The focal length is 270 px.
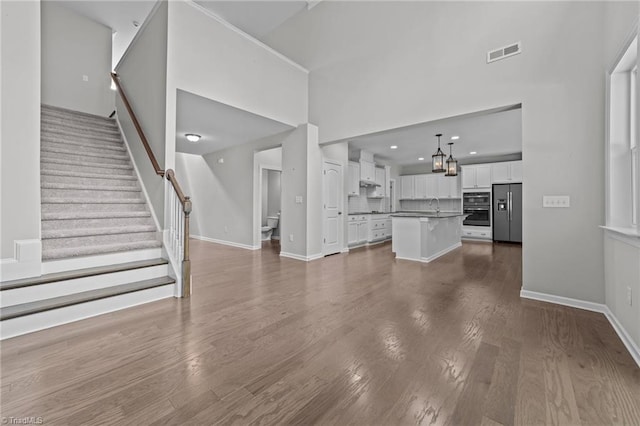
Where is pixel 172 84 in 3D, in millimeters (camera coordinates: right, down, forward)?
(-1839, -1602, 3398)

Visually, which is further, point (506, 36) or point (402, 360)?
point (506, 36)

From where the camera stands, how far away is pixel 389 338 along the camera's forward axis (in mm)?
2090

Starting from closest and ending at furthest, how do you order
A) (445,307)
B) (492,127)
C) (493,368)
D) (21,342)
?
(493,368), (21,342), (445,307), (492,127)

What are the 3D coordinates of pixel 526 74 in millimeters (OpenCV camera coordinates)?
(2285, -1532, 3016)

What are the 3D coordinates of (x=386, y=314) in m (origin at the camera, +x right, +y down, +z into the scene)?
(0.62, 0.95, 2.55)

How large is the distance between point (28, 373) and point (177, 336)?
0.81m

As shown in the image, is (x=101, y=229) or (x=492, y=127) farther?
(x=492, y=127)

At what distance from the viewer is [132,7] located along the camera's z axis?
18.0 feet

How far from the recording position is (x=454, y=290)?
129 inches

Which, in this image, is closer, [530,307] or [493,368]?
[493,368]

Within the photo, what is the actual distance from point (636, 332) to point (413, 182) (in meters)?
8.05

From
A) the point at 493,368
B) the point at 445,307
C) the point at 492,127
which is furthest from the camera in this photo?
the point at 492,127

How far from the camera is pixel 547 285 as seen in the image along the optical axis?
115 inches

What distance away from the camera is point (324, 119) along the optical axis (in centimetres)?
513

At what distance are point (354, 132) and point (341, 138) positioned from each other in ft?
0.99

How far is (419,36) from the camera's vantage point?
3875 mm

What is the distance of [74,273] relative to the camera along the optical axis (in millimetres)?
2604

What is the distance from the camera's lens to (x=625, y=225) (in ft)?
7.79

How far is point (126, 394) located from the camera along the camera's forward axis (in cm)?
147

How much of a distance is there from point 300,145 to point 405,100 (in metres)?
2.05

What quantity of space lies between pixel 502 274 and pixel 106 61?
893 cm

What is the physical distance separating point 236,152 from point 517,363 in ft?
21.0
